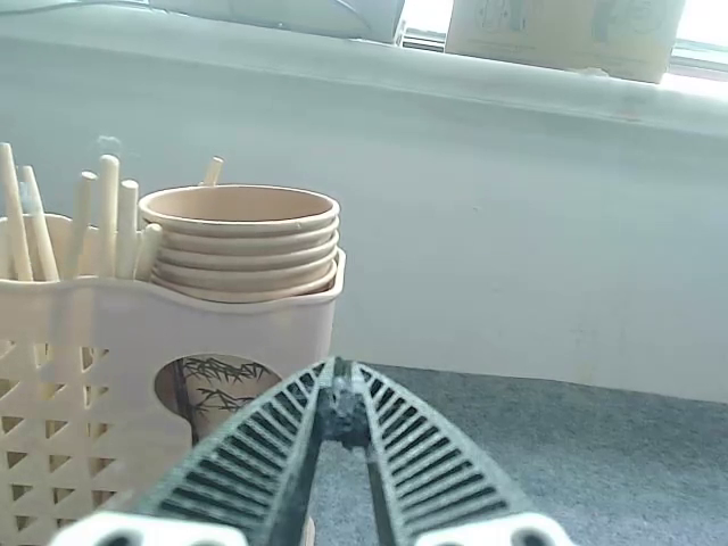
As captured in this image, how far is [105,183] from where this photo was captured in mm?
160

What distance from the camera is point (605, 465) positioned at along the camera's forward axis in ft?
1.219

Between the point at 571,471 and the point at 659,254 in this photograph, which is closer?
the point at 571,471

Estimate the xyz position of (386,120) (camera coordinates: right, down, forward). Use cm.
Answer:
(0.8, -12.6, 42.2)

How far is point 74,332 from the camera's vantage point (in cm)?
17.6

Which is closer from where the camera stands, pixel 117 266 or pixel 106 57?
pixel 117 266

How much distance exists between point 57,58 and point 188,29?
12.1cm

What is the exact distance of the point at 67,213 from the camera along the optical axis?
1.489 feet

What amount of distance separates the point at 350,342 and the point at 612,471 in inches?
9.33

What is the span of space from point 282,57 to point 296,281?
0.277 metres

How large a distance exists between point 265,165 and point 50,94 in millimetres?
185

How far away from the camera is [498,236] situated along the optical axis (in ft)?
1.474

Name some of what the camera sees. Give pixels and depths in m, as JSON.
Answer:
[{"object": "pale wall", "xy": [512, 228], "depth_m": 0.447}, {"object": "basket", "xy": [68, 377], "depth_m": 0.182}]

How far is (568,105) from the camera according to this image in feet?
1.310

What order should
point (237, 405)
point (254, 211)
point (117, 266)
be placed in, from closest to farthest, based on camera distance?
point (117, 266)
point (237, 405)
point (254, 211)

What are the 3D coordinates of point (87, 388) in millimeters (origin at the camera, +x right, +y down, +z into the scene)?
(-104, 41, 185)

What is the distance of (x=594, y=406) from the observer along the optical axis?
453 mm

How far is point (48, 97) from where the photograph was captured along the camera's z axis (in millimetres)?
426
